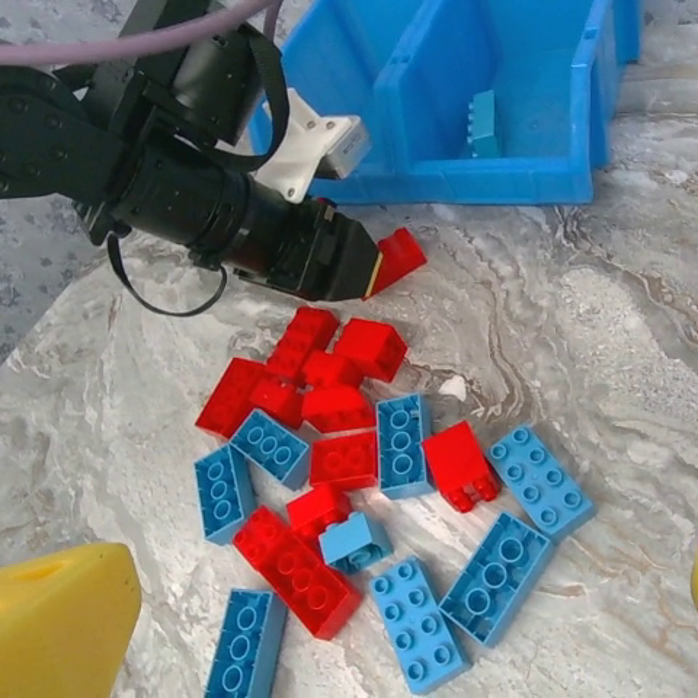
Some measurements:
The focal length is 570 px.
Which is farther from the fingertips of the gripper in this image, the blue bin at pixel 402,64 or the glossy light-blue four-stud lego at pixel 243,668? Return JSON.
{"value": "blue bin"}
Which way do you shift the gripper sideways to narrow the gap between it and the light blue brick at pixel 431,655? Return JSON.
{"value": "right"}
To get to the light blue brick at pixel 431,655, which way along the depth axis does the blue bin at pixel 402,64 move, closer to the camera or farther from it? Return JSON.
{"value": "closer"}
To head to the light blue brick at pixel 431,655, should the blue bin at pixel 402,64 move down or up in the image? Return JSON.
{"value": "down"}
